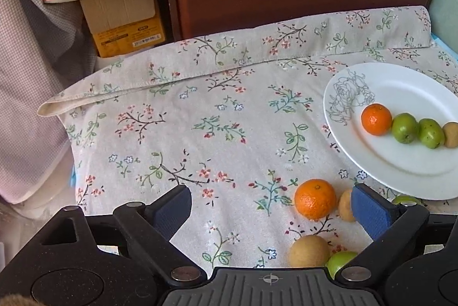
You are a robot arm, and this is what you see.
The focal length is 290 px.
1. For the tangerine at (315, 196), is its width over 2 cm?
yes
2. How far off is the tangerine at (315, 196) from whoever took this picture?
approx. 21.5 cm
